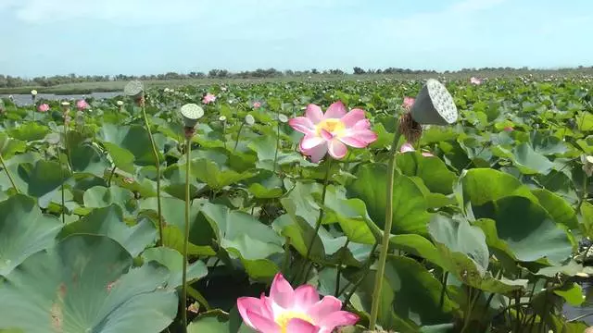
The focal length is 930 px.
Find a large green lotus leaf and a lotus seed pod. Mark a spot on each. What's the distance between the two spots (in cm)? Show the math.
Large green lotus leaf: at (526, 228), depth ≈ 261.6 cm
Lotus seed pod: at (434, 104), depth ≈ 186.4 cm
Gap across the image ≈ 47.6 cm
Depth gap = 261.6 - 186.4 = 75.2 cm
Straight-line distance = sqrt(gap across the image^2 + depth gap^2) = sqrt(47.6^2 + 75.2^2) = 89.0 cm
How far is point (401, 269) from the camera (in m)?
2.46
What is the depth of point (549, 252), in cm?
251.5
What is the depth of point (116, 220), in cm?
268.0
